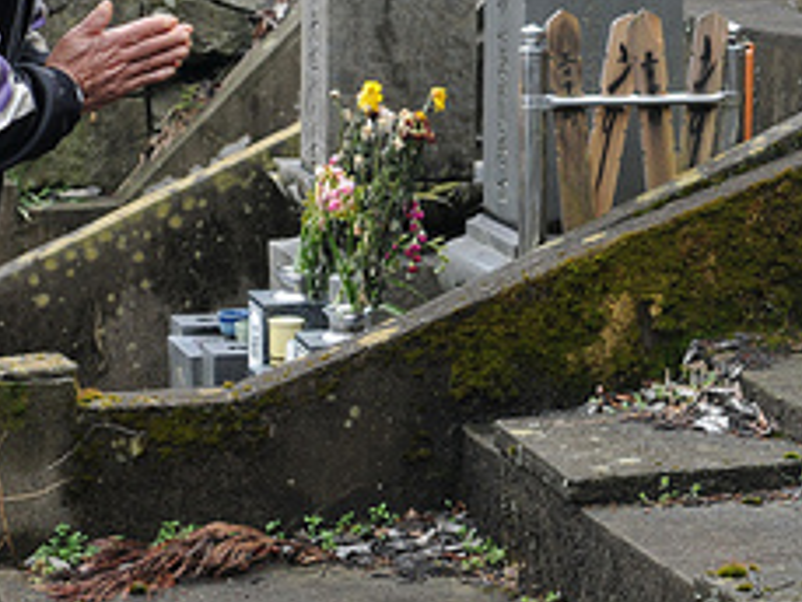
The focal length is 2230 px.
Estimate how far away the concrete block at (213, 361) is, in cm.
737.1
